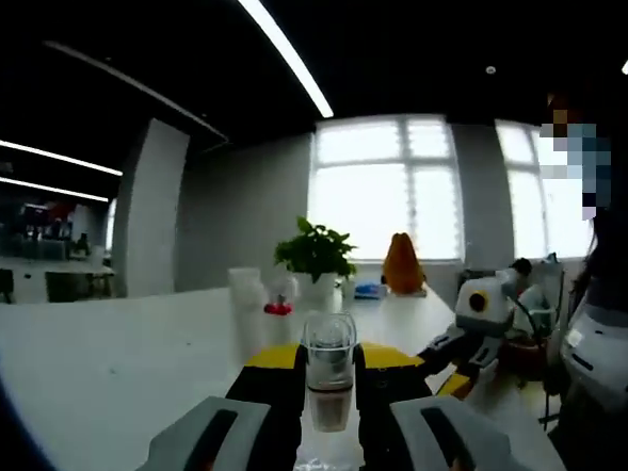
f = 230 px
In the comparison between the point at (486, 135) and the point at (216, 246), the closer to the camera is the point at (486, 135).
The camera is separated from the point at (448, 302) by 6.4 feet.
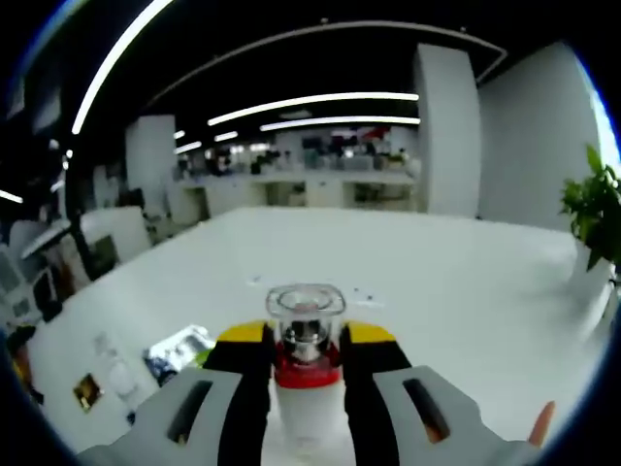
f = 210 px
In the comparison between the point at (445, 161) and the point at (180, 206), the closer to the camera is the point at (445, 161).
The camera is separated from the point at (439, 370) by 0.6 feet.
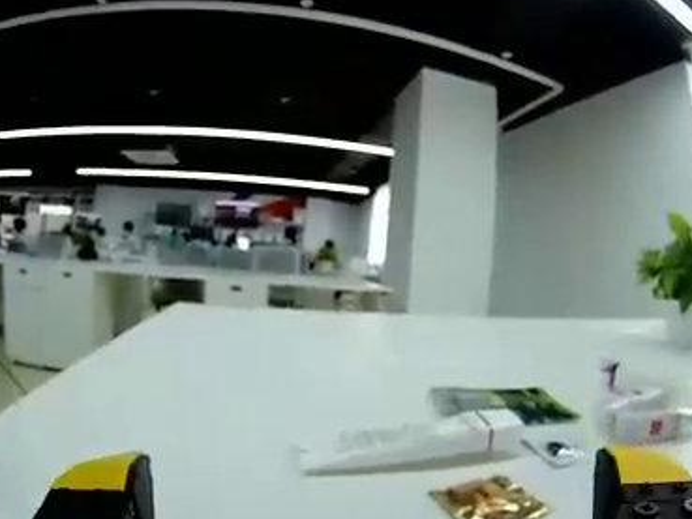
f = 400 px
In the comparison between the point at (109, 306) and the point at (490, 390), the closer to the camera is the point at (490, 390).
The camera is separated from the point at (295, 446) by 1.0 feet.
